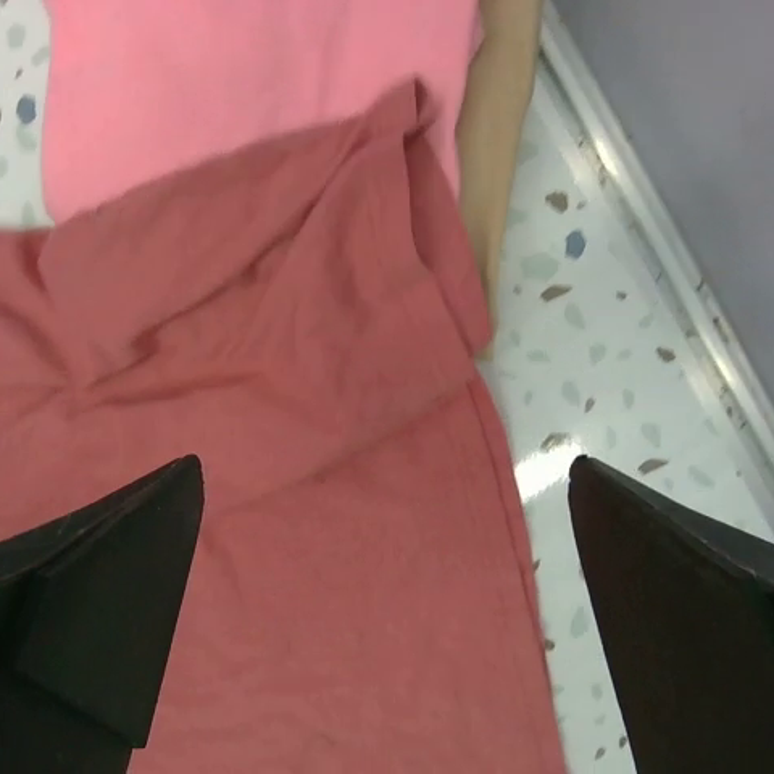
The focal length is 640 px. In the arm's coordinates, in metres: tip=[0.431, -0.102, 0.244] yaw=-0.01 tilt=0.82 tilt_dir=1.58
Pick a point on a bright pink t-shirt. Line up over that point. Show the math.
Bright pink t-shirt: at (234, 83)
Where the gripper would land: (397, 406)
Gap right in the picture ≈ -0.079 m
Gap up in the picture ≈ 0.163 m
Picture right, in the arm's axes = (cos(yaw), sin(yaw)) = (cos(-0.01), sin(-0.01)) = (1.000, -0.010)
Picture up, in the arm's axes = (-sin(yaw), cos(yaw)) = (0.010, 1.000)
Move = gap right · picture right + gap up · picture up = -0.079 · (1.000, -0.010) + 0.163 · (0.010, 1.000) = (-0.077, 0.164) m
Goal = tip + move = (0.431, -0.102) + (-0.077, 0.164) = (0.354, 0.062) m
Length of the move = √((-0.077)² + 0.164²) = 0.181 m
Lined up before moving (within 0.02 m)? 0.181 ≥ 0.02, so no
